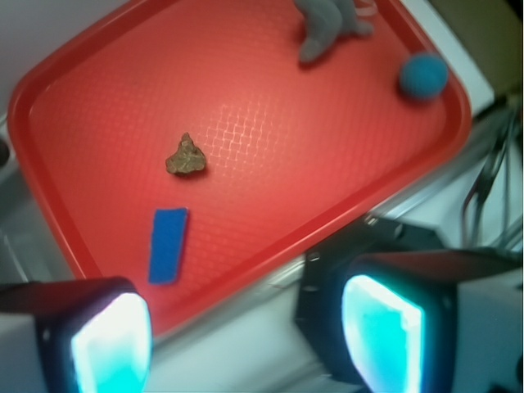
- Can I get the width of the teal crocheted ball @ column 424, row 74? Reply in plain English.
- Maybe 4.3 centimeters.
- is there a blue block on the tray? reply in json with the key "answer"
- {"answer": "yes"}
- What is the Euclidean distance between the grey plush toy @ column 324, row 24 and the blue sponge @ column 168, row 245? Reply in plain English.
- About 24.3 centimeters, straight-line.
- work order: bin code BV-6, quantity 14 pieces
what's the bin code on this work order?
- the bin code is BV-6.
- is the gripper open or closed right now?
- it's open
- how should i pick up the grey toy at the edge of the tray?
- gently, around its body
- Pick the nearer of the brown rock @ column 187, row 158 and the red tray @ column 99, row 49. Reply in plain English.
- The brown rock is closer.
